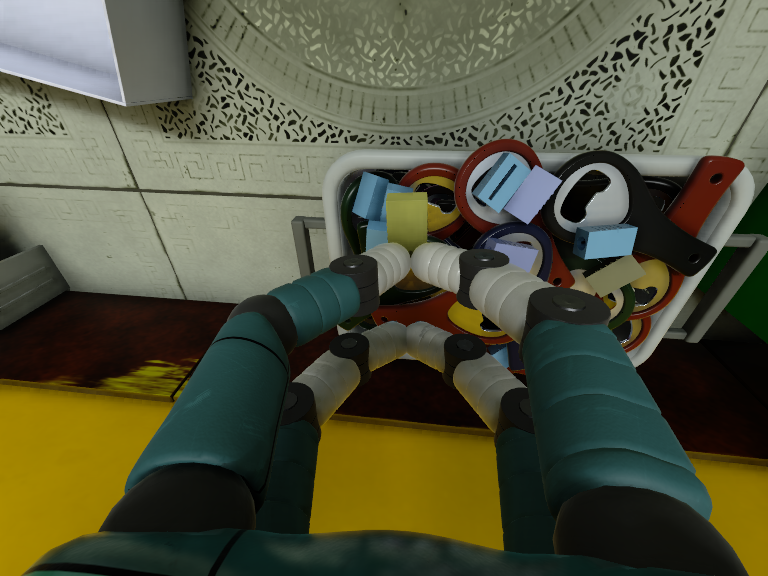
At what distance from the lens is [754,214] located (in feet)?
0.831

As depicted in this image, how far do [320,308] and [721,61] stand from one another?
31.1 cm

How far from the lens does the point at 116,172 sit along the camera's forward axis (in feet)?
0.993

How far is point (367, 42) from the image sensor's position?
0.740 feet

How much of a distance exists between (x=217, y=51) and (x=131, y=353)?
28.1cm

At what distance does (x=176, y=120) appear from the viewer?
270mm

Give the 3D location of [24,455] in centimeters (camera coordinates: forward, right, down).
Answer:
(23.8, -26.9, 12.5)

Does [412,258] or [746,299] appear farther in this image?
[746,299]

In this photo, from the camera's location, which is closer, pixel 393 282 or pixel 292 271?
pixel 393 282

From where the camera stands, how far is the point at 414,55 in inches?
8.92

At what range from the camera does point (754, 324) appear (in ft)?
0.800

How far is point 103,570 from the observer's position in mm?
29

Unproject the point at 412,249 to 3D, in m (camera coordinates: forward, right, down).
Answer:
(0.130, 0.012, -0.016)

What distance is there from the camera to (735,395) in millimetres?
275

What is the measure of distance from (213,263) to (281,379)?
0.332 meters

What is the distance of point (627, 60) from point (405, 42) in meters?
0.151

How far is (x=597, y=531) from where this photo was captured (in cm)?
3.7

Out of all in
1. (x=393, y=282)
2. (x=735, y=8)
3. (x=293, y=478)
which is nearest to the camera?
(x=293, y=478)

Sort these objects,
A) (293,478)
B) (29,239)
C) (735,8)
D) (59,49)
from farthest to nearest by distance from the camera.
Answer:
1. (29,239)
2. (59,49)
3. (735,8)
4. (293,478)

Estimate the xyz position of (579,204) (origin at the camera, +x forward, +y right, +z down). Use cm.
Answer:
(21.5, 13.2, -5.7)

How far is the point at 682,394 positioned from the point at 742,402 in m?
0.046

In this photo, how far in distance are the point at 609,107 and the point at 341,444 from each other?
321 millimetres

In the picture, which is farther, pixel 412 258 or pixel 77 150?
pixel 77 150
